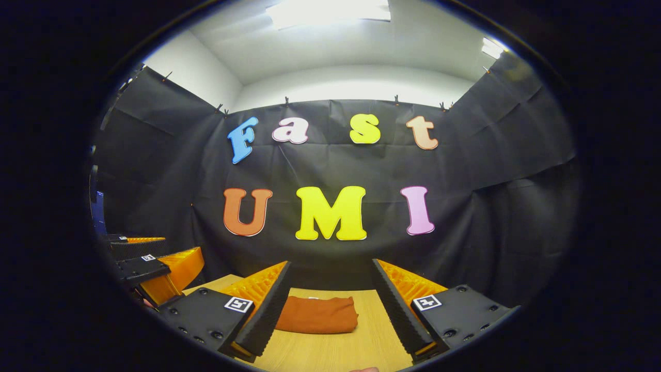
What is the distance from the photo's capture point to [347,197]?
77.7 cm

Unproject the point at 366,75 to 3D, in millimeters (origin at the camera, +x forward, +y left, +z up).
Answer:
(1326, -377, 1377)

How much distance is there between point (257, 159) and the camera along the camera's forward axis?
825 mm

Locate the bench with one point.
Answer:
[330, 351]

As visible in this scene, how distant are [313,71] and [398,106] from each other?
112.0 cm

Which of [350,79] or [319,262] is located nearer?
[319,262]

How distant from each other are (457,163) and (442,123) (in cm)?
36.5

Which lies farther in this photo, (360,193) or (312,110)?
(312,110)

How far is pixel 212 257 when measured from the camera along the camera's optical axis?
677mm

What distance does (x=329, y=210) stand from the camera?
75.9 centimetres

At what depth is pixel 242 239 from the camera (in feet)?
2.37

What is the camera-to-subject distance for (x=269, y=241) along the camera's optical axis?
724 millimetres

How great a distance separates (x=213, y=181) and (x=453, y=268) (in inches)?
58.67

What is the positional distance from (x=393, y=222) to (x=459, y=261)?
55.8cm

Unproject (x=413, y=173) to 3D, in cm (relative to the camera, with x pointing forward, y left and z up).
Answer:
(82.8, -45.3, 10.5)

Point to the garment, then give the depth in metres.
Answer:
(317,315), 0.493 metres

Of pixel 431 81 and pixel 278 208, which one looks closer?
pixel 278 208

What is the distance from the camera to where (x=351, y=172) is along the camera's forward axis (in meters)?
0.82

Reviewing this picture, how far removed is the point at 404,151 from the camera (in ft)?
2.85
